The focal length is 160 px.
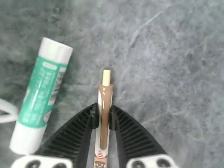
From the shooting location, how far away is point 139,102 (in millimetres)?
127

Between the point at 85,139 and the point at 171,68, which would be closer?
the point at 85,139

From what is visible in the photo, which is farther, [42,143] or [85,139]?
[42,143]

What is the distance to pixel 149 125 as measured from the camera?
5.13 inches

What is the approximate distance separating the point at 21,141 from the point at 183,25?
0.476 feet

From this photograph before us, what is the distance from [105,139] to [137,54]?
6.9cm

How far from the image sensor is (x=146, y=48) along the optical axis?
12.2 centimetres

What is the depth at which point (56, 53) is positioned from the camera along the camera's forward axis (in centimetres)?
10.0

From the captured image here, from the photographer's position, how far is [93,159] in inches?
5.01

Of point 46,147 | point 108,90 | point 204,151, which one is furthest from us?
point 204,151

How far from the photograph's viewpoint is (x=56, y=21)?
11.5 centimetres

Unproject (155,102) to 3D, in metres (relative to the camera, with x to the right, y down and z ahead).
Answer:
(0.032, 0.015, 0.128)

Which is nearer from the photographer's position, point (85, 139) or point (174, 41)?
point (85, 139)

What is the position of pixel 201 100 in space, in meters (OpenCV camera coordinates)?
(0.071, 0.014, 0.131)

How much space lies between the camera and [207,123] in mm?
135

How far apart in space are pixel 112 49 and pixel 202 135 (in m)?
0.10

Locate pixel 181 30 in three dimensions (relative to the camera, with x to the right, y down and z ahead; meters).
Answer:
(0.051, -0.041, 0.123)

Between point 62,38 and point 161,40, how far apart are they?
7.5 centimetres

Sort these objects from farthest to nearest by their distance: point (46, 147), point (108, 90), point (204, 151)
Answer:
point (204, 151)
point (108, 90)
point (46, 147)

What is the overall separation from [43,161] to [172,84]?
10.2 cm

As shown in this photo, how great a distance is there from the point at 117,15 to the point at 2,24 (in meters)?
0.08

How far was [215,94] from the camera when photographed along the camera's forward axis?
13.2cm

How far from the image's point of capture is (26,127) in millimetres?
106
